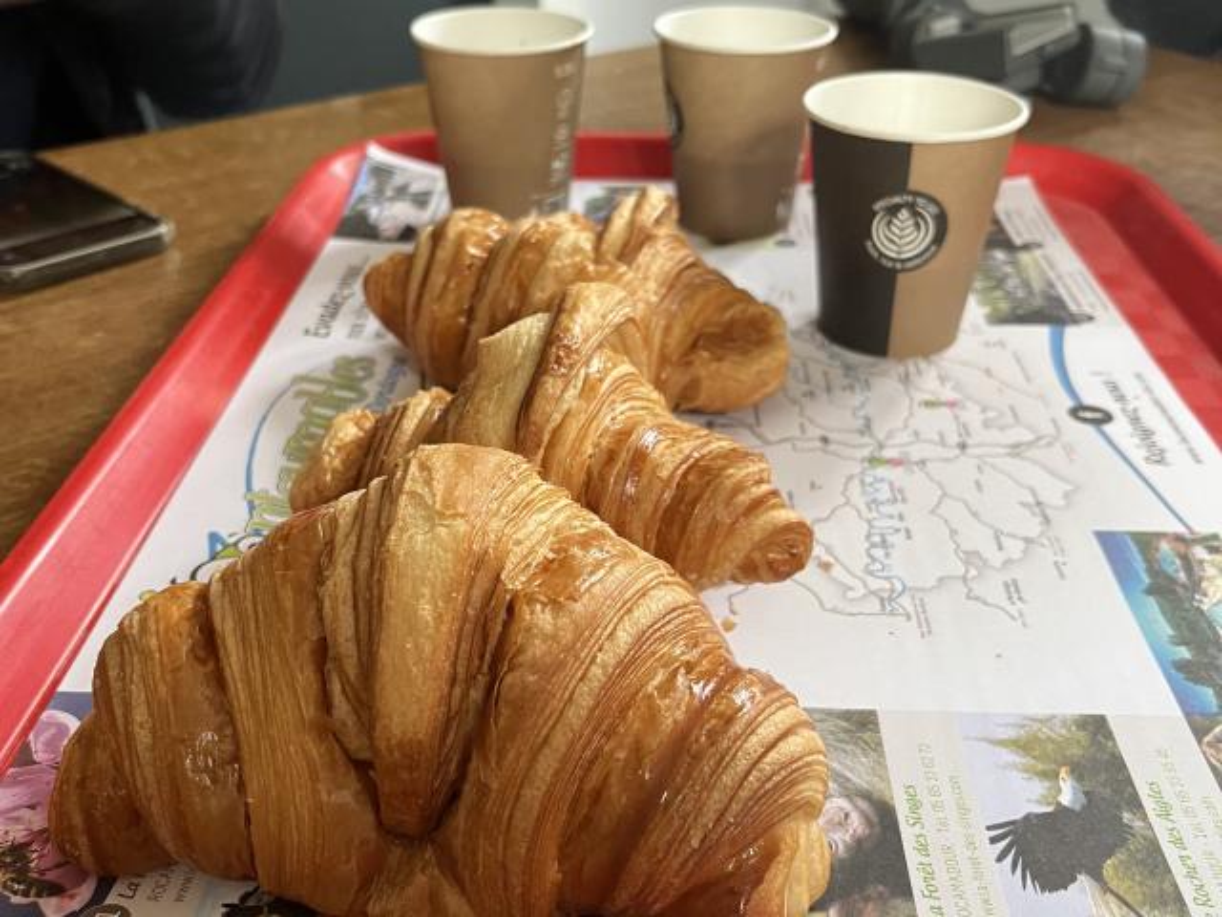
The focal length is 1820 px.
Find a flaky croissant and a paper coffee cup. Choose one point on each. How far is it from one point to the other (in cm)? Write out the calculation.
Flaky croissant: at (445, 721), depth ~ 38.2 cm
Paper coffee cup: at (904, 201), depth ~ 54.2 cm
Gap in the image plane ~ 17.9 cm
Depth gap = 54.2 - 38.2 = 16.0 cm
Total distance = sqrt(gap in the image plane**2 + depth gap**2) = sqrt(17.9**2 + 16.0**2) = 24.0 cm
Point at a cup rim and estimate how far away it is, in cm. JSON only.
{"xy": [917, 134], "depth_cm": 53.1}
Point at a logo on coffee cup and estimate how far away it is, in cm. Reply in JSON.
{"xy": [905, 230], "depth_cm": 54.7}
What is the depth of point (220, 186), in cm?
67.8
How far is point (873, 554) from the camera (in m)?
0.489
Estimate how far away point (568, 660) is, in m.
0.377
